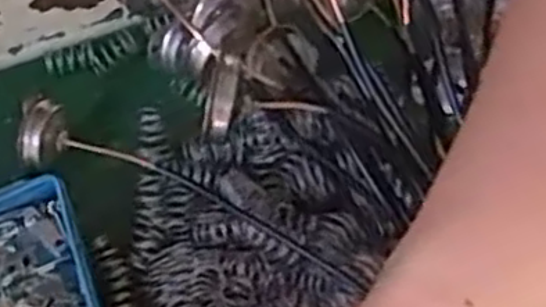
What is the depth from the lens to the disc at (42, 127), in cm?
30.4
